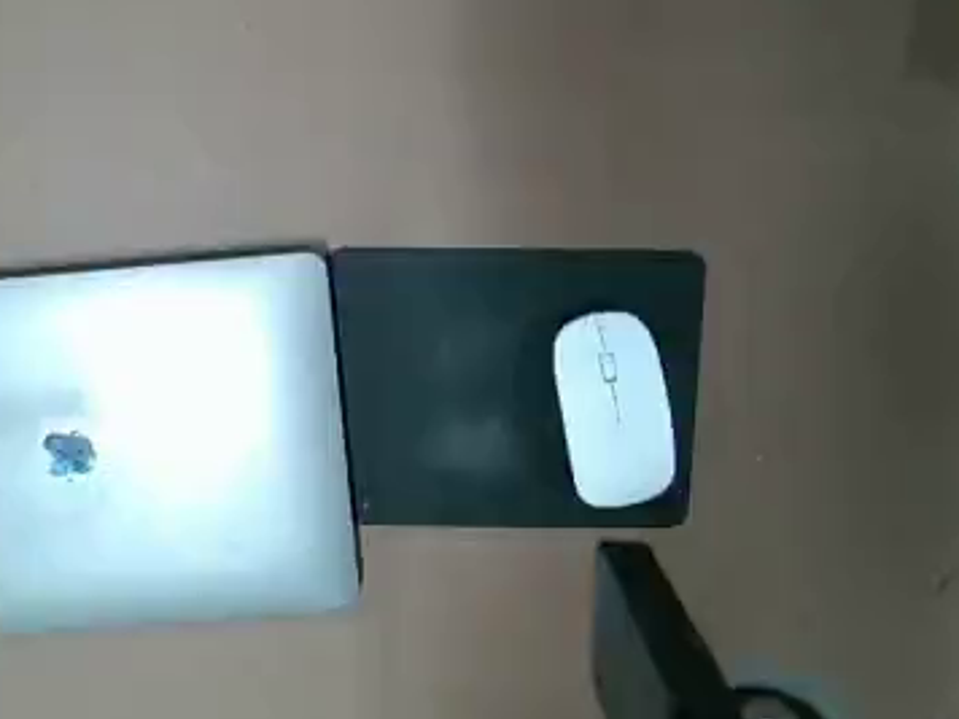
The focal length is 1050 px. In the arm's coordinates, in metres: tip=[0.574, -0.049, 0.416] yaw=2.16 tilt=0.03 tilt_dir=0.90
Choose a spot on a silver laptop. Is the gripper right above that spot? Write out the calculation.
Silver laptop: pixel (127, 429)
Spot straight below the gripper: (343, 193)
Gap right in the picture ≈ -0.121 m
Gap up in the picture ≈ -0.130 m
Picture right, in the arm's axes = (cos(yaw), sin(yaw)) = (cos(2.16), sin(2.16)) = (-0.556, 0.831)
Picture up, in the arm's axes = (-sin(yaw), cos(yaw)) = (-0.831, -0.556)
Move = gap right × picture right + gap up × picture up = -0.121 × (-0.556, 0.831) + (-0.130) × (-0.831, -0.556) = (0.175, -0.028) m
Goal = tip + move = (0.574, -0.049) + (0.175, -0.028) = (0.749, -0.077) m
Distance to move = √(0.175² + (-0.028)²) = 0.177 m
Lined up (within 0.02 m)? 0.177 ≥ 0.02, so no
